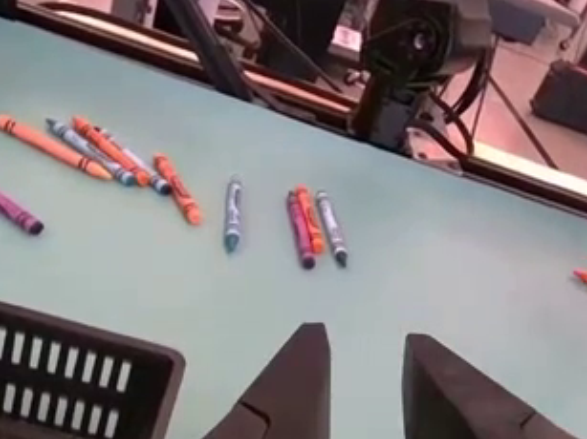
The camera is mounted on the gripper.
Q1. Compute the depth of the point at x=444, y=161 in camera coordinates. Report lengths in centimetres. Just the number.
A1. 62.6

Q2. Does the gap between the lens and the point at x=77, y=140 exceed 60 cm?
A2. no

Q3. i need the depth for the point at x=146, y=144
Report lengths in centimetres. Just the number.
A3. 48.6

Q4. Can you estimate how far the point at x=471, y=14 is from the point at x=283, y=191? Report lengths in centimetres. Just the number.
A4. 21.1

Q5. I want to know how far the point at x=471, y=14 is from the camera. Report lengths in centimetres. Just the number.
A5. 50.9

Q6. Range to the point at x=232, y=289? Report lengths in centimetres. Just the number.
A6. 37.6

